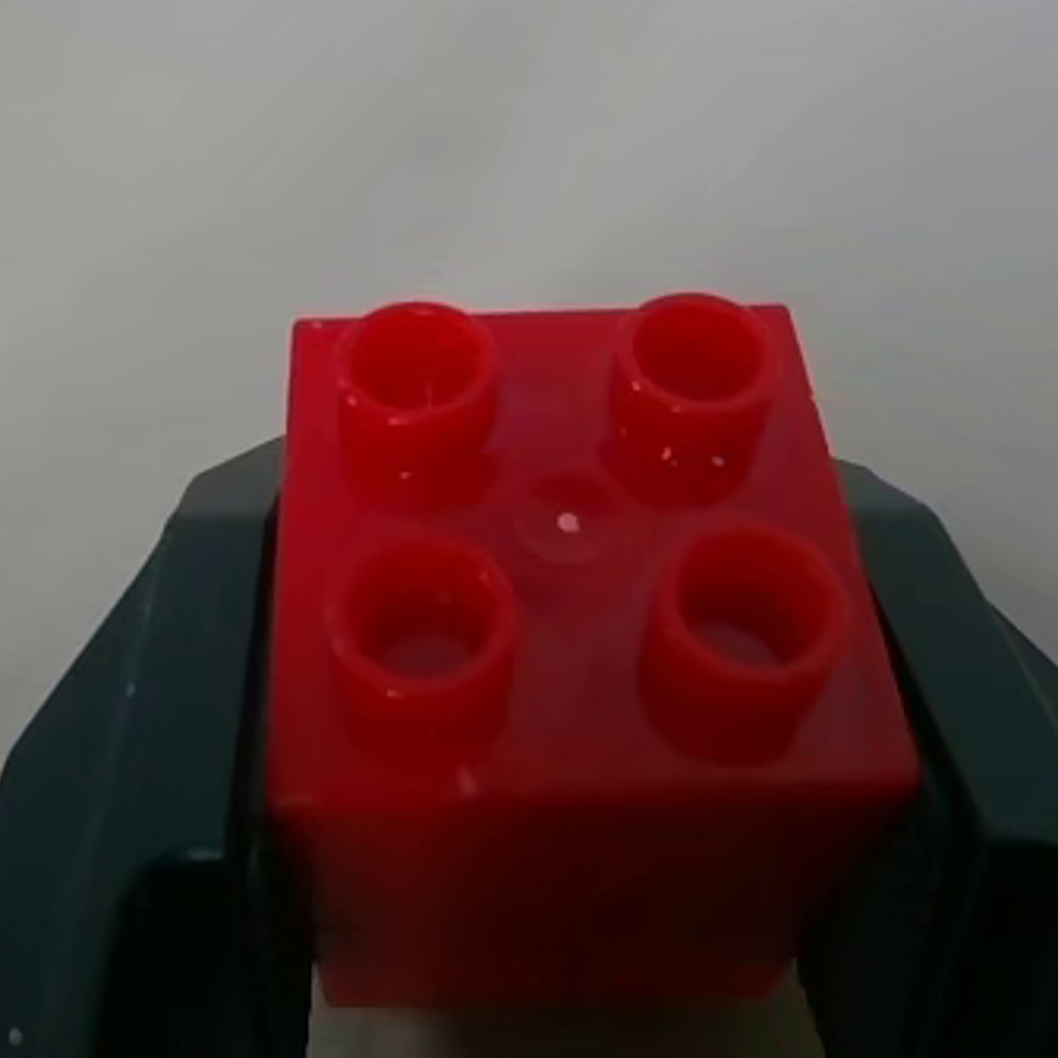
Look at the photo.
Query: Quick one: depth of the red cube? Tell me briefly.
Result: The depth of the red cube is 6.0 cm.
Query: Check whether the width of the red cube is under 7.4 cm. True or false?
Result: True.
